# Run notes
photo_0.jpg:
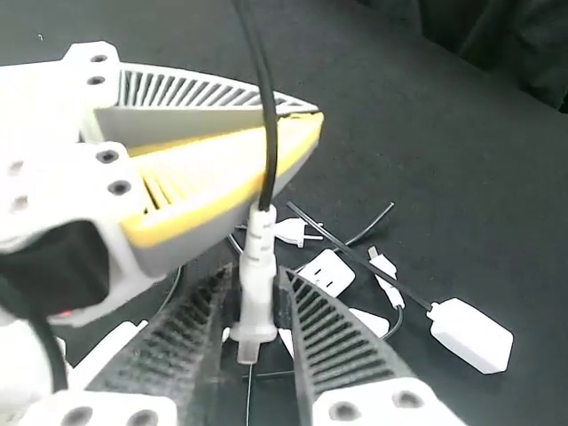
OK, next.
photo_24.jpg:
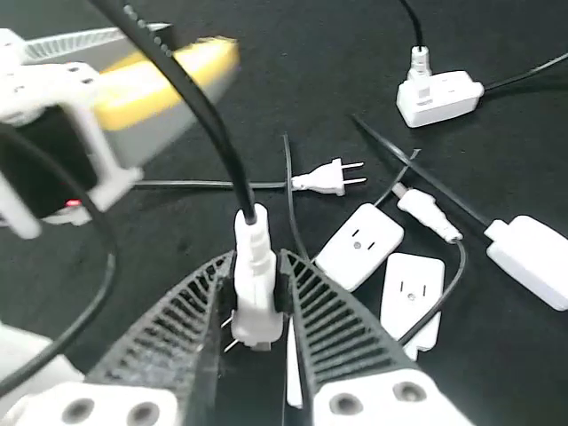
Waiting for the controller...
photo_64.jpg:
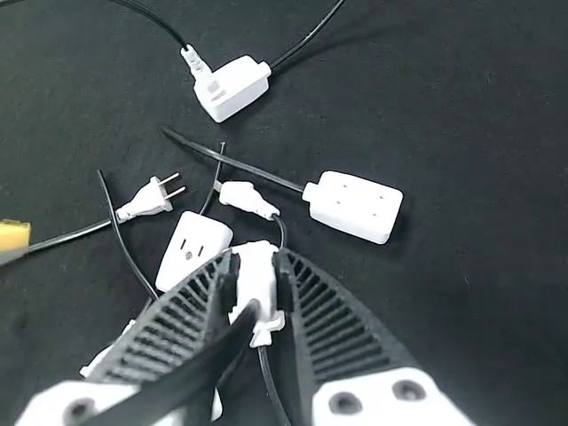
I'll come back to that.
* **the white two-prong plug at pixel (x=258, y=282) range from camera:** 12.4 centimeters
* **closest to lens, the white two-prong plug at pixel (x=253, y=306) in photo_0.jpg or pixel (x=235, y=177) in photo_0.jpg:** pixel (x=235, y=177) in photo_0.jpg
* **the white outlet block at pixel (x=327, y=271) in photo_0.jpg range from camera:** 28.1 centimeters
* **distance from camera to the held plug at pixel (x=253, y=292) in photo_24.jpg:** 12.2 centimeters
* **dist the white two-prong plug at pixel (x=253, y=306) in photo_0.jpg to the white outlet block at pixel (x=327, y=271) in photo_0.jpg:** 16.7 centimeters
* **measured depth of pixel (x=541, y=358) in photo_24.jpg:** 21.0 centimeters
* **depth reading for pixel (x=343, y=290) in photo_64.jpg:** 10.9 centimeters
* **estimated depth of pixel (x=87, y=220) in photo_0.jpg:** 8.7 centimeters
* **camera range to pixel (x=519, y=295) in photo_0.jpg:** 30.1 centimeters
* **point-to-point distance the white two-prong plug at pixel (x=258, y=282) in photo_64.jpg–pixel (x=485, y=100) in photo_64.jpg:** 22.2 centimeters
